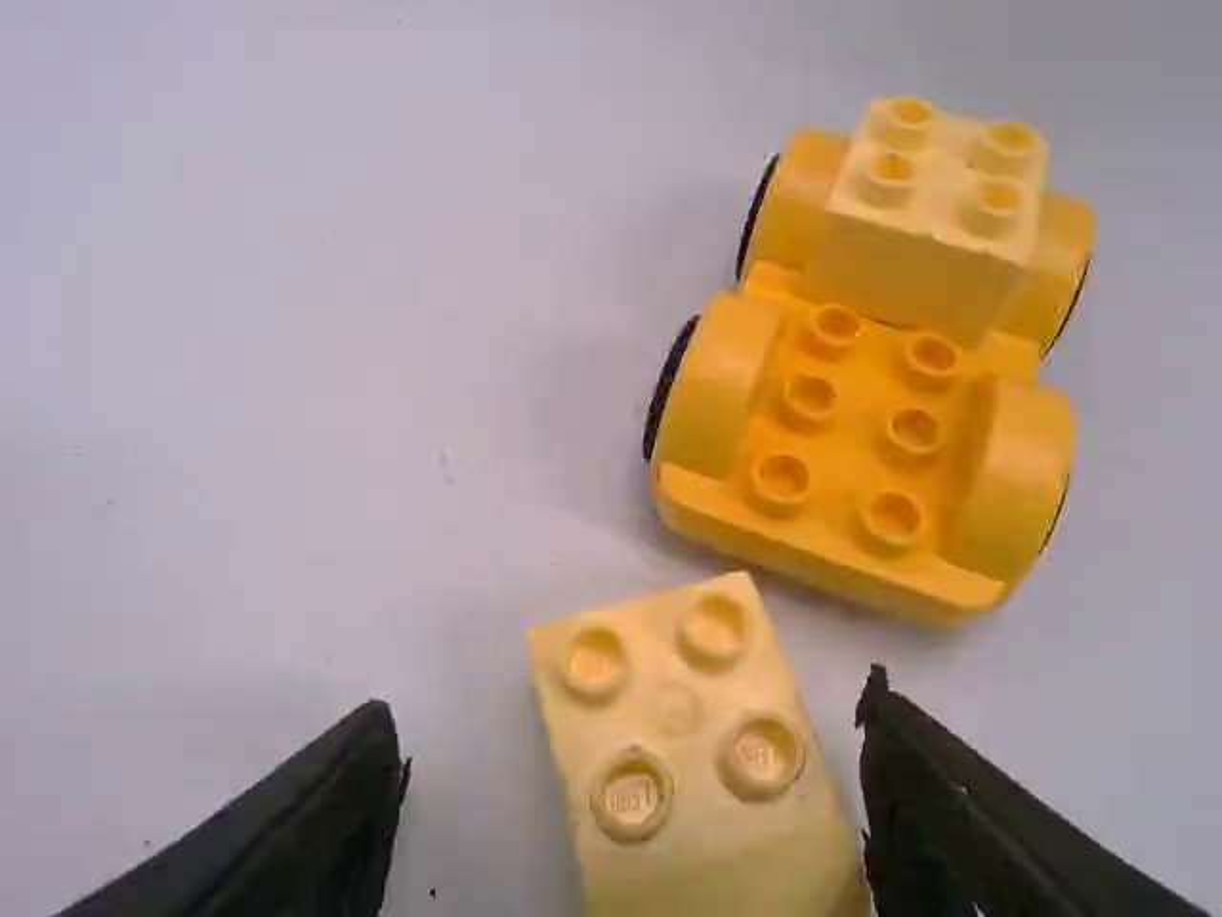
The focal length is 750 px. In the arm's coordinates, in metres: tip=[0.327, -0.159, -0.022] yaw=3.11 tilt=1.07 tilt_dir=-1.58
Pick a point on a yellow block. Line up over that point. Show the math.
Yellow block: pixel (703, 765)
Going straight down, the gripper lands at: (631, 736)
Gap right in the image ≈ 0.008 m
Gap up in the image ≈ -0.005 m
Image right, in the arm's axes = (cos(yaw), sin(yaw)) = (cos(3.11), sin(3.11)) = (-1.000, 0.032)
Image up, in the arm's axes = (-sin(yaw), cos(yaw)) = (-0.032, -1.000)
Move = gap right × image right + gap up × image up = 0.008 × (-1.000, 0.032) + (-0.005) × (-0.032, -1.000) = (-0.008, 0.005) m
New position = tip + move = (0.327, -0.159) + (-0.008, 0.005) = (0.319, -0.154) m
Length of the move = √((-0.008)² + 0.005²) = 0.009 m
Lined up before the move (within 0.02 m)? 0.009 < 0.02, so yes
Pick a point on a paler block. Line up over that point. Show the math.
Paler block: pixel (930, 213)
Going straight down, the gripper lands at: (631, 736)
Gap right in the image ≈ 0.047 m
Gap up in the image ≈ 0.073 m
Image right, in the arm's axes = (cos(yaw), sin(yaw)) = (cos(3.11), sin(3.11)) = (-1.000, 0.032)
Image up, in the arm's axes = (-sin(yaw), cos(yaw)) = (-0.032, -1.000)
Move = gap right × image right + gap up × image up = 0.047 × (-1.000, 0.032) + 0.073 × (-0.032, -1.000) = (-0.049, -0.071) m
New position = tip + move = (0.327, -0.159) + (-0.049, -0.071) = (0.278, -0.230) m
Length of the move = √((-0.049)² + (-0.071)²) = 0.086 m
Lined up before the move (within 0.02 m)? 0.086 ≥ 0.02, so no
